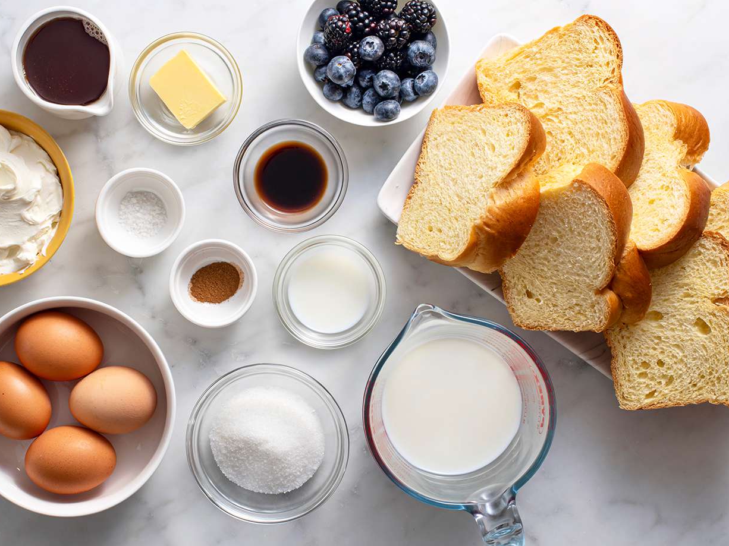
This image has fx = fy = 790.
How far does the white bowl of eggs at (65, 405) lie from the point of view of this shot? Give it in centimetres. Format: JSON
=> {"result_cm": 54.4}
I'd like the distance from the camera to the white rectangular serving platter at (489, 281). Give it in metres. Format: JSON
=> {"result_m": 0.561}
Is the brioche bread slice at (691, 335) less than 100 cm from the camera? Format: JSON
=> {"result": true}
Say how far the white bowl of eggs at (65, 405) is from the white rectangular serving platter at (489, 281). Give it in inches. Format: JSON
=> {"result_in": 12.2}
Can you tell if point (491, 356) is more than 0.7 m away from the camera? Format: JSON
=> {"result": false}
